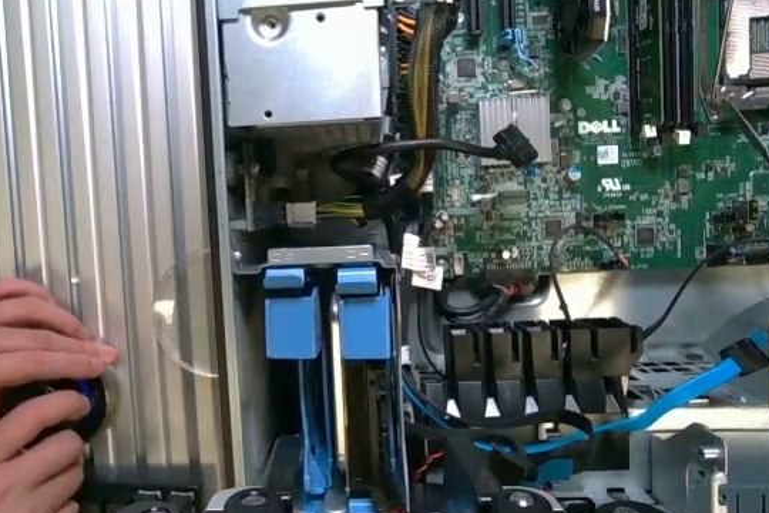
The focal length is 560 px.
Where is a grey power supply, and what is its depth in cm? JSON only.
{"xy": [289, 36], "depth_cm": 22.4}
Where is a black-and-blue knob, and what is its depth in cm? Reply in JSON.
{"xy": [94, 415], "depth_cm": 39.0}
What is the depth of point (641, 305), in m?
0.379
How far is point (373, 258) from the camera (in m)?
0.238
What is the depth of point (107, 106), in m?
0.406
